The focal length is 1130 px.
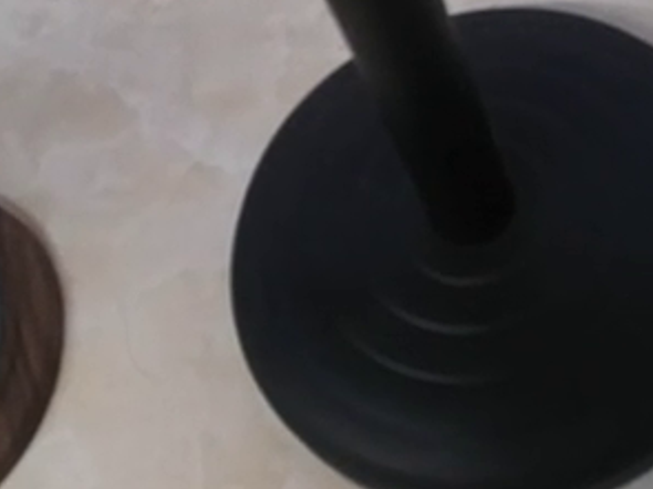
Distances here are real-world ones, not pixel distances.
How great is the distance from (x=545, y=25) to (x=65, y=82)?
13.1cm

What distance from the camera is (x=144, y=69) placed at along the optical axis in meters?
0.292

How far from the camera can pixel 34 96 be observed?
0.301 meters

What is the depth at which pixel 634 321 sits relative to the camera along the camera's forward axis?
206mm

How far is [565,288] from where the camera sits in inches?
8.32

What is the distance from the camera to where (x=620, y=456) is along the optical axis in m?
0.201

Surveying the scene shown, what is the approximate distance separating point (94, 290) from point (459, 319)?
9.7cm

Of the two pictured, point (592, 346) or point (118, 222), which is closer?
point (592, 346)

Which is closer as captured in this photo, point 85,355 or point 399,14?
point 399,14

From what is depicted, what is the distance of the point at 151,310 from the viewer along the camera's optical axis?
10.22 inches

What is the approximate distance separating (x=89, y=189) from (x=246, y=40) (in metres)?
0.055

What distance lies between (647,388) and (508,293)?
3.2cm

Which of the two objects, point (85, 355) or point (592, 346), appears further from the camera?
point (85, 355)

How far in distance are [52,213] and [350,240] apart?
0.299 ft

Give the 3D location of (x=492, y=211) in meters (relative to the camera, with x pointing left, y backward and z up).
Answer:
(-0.031, -0.210, 0.006)

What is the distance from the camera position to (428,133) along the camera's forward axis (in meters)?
0.182

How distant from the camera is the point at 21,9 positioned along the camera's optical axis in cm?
31.7

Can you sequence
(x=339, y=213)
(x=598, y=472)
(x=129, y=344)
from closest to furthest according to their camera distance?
(x=598, y=472) → (x=339, y=213) → (x=129, y=344)

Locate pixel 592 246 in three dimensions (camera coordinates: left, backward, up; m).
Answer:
(-0.051, -0.213, 0.000)

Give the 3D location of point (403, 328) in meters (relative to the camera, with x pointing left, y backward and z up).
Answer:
(-0.015, -0.217, -0.016)

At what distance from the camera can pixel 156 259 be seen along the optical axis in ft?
0.870

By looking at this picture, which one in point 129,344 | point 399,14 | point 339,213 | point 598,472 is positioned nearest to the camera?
point 399,14

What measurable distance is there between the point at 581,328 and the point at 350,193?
5.6 centimetres
